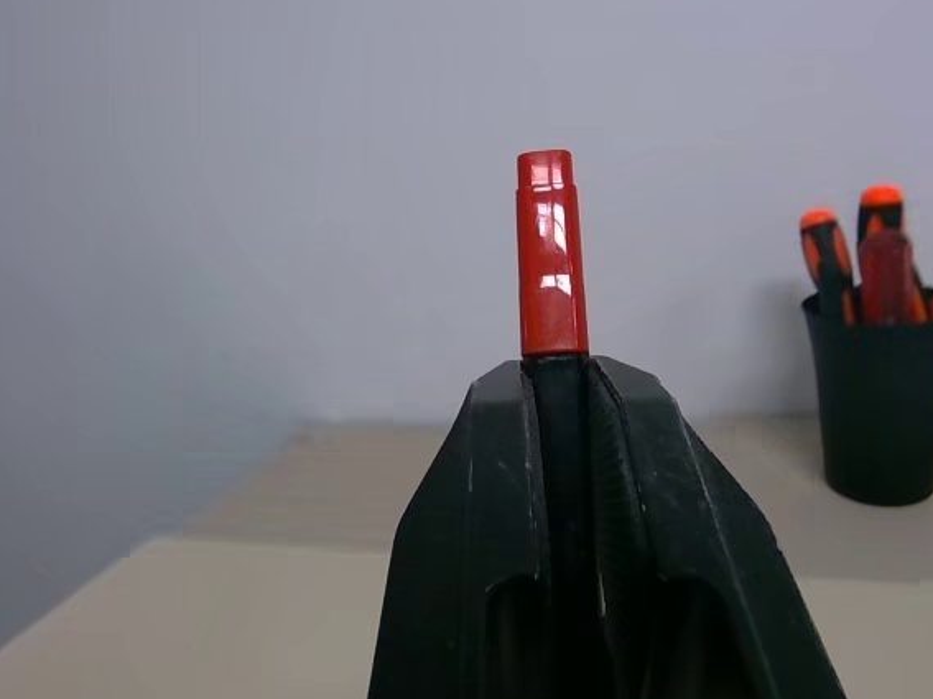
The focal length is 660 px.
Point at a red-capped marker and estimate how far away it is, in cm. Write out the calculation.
Location: (550, 254)
Endpoints: (518, 254), (581, 252)
Apparent size = √((581 − 518)² + (254 − 252)²) = 63 px
Physical size ≈ 1.0 cm
Distance from the camera = focal length × physical size ÷ apparent size = 660 × 1.0 ÷ 63 = 10.5 cm
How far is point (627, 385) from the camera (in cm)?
8.2
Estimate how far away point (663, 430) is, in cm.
7.2
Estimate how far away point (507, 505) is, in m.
0.064
